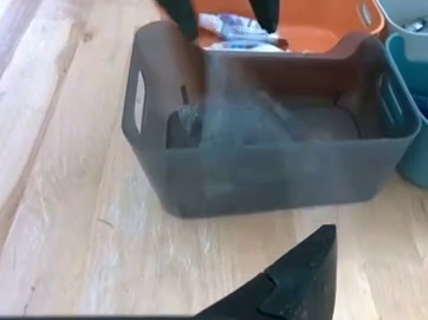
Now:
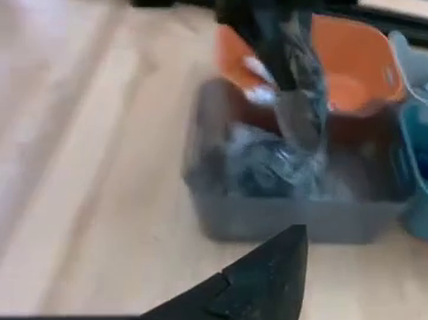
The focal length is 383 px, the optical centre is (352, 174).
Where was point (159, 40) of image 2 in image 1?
[94, 7]
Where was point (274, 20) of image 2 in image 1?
out of view
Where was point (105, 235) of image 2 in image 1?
[40, 225]
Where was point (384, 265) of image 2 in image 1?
[389, 222]
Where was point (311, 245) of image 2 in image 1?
[300, 210]
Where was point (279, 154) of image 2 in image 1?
[249, 107]
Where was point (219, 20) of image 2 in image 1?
out of view
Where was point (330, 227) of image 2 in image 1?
[319, 181]
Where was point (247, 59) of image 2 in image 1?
[201, 17]
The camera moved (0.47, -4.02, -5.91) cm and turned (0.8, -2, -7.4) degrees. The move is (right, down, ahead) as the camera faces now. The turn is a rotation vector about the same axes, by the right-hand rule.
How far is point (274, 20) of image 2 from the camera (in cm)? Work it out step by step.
Same point in image 1: out of view, so can't triangulate
Estimated depth ≈ 26.4 cm
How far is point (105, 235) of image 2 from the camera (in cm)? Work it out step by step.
Same point in image 1: (40, 225)
Lens distortion: too large to triangulate
Estimated depth ≈ 32.1 cm
